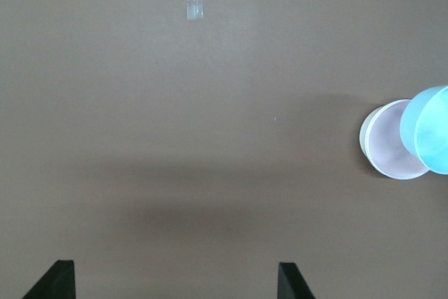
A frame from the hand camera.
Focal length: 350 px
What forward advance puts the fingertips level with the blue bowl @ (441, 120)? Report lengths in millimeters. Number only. 297
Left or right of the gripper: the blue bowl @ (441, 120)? right
